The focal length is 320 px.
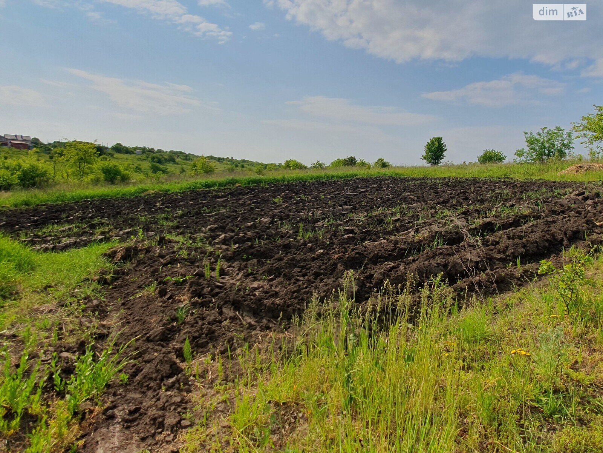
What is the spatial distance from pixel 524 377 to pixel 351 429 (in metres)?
1.51

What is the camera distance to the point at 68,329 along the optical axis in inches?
135

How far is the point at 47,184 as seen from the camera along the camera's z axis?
59.7 ft

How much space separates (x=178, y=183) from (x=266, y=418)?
19.5m

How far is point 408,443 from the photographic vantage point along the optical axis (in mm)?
1841

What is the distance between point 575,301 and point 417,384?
2190 mm

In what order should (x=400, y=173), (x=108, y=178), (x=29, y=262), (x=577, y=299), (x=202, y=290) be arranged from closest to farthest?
(x=577, y=299)
(x=202, y=290)
(x=29, y=262)
(x=108, y=178)
(x=400, y=173)

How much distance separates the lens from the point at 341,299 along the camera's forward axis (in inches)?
116

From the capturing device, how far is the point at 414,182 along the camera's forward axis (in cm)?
1916

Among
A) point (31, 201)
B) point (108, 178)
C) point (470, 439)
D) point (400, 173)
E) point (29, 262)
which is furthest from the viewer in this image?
point (400, 173)

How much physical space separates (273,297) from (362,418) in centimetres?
204

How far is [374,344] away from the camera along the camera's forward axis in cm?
296

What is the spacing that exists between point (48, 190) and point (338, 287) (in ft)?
60.3

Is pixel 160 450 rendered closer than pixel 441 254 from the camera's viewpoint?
Yes

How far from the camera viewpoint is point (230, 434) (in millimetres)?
2182

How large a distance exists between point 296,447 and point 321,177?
22720 millimetres

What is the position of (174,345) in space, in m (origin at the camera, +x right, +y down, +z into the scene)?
(-1.25, 1.17, 3.17)

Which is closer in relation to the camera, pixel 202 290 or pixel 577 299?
pixel 577 299

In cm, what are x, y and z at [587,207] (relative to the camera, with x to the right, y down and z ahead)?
(750, -49, 844)

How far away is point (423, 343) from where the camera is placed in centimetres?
267

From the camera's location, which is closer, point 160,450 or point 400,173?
point 160,450

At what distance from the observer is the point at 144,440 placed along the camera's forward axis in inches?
87.1

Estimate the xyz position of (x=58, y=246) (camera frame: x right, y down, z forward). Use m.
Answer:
(-4.95, 0.41, 6.56)
